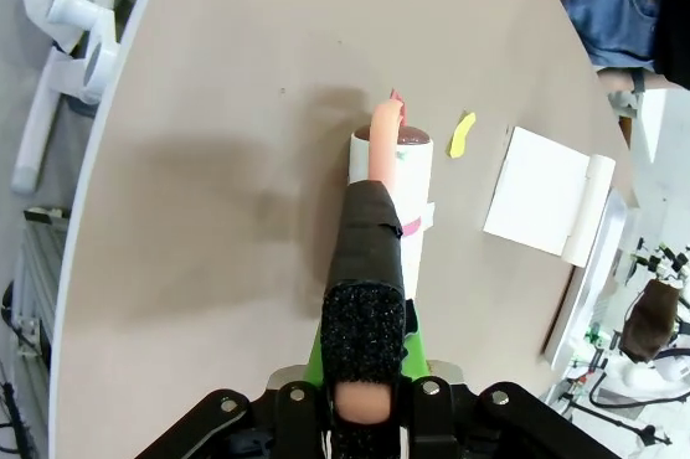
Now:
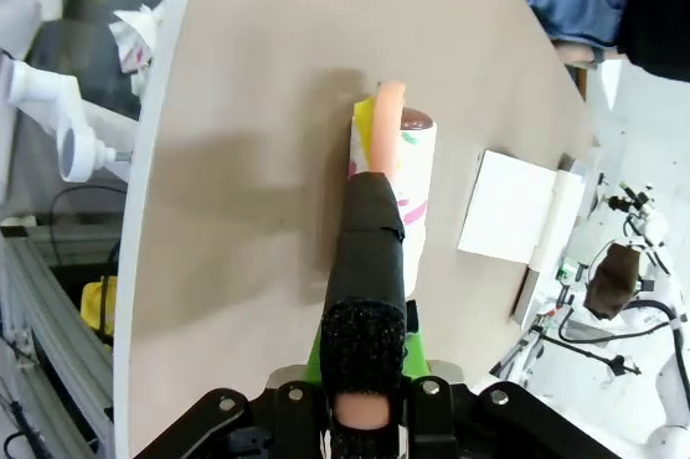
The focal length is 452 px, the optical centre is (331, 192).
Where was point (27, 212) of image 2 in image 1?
[55, 206]
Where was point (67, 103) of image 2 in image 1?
[99, 27]
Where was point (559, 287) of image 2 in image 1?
[592, 350]
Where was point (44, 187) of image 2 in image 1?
[74, 183]
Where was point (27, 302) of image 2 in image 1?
[36, 277]
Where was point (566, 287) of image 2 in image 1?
[600, 350]
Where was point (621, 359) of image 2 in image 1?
[651, 429]
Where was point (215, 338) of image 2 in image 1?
[191, 206]
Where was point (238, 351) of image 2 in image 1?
[217, 239]
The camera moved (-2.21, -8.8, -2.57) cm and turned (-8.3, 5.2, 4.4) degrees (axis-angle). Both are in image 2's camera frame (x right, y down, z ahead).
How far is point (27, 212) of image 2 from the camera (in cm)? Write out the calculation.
Match in image 1: (55, 206)
Lens distortion: too large to triangulate
Estimated depth ≈ 83.5 cm
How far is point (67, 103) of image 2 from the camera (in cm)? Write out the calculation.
Match in image 1: (99, 27)
Lens distortion: too large to triangulate
Estimated depth ≈ 28.9 cm
